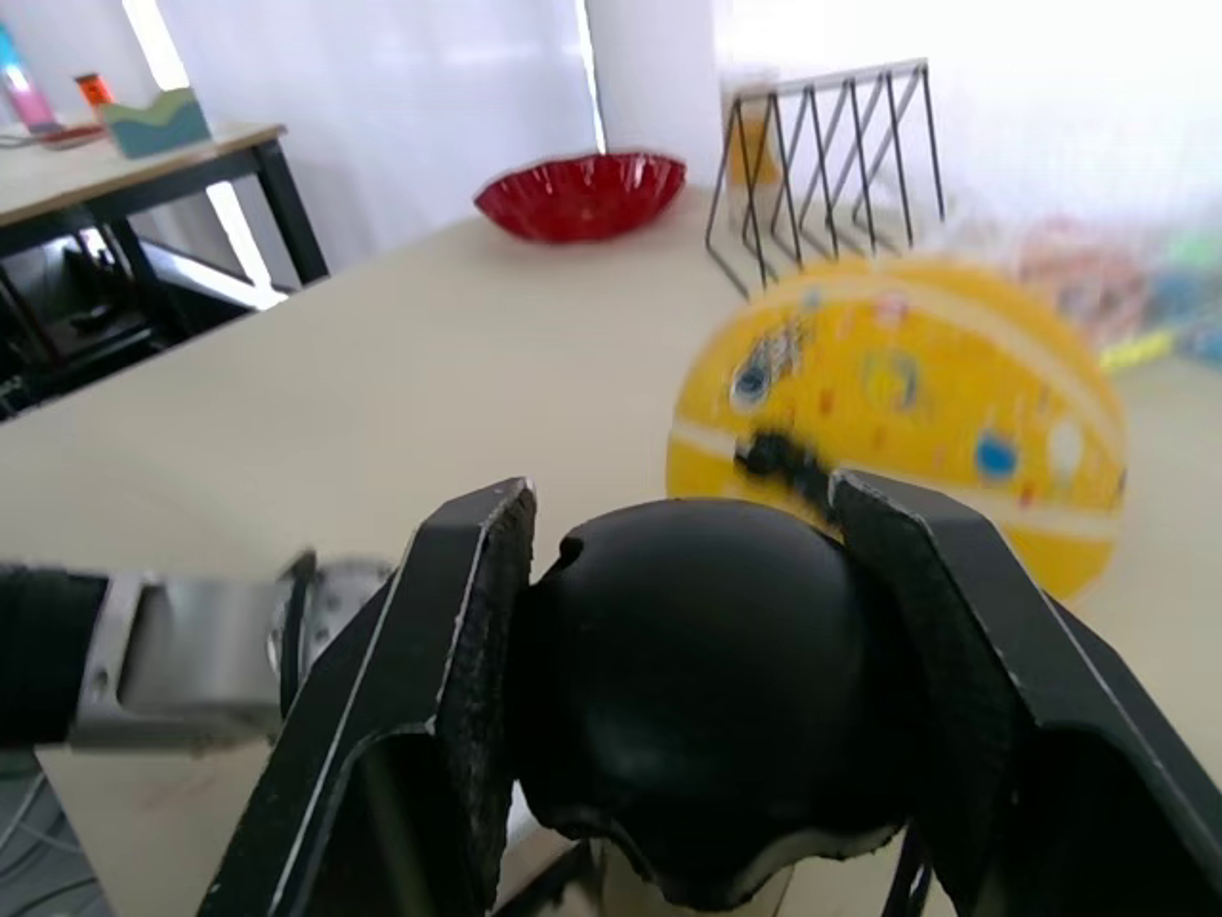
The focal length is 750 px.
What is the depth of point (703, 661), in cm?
7.0
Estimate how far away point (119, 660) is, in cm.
24.8
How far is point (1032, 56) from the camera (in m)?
0.657
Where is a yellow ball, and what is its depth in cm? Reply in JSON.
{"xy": [919, 371], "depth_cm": 23.8}
